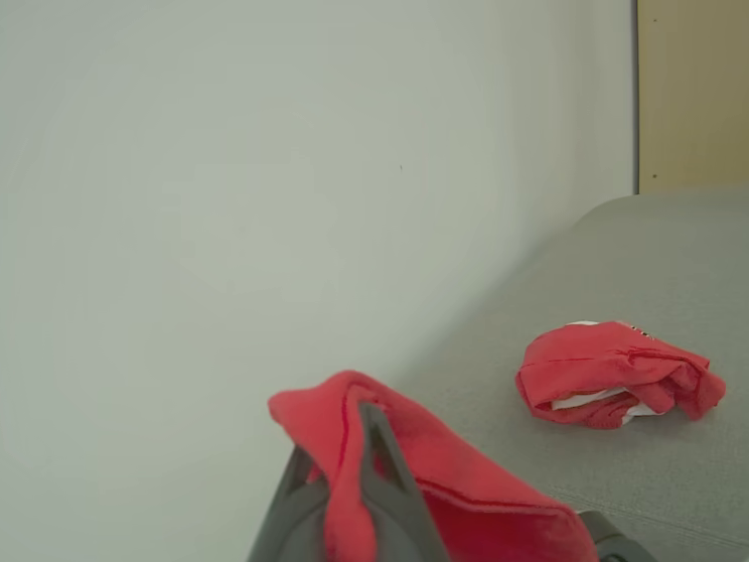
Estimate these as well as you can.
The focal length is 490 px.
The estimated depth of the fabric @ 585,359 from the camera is 45.4 cm.
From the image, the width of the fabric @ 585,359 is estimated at 10.0 cm.
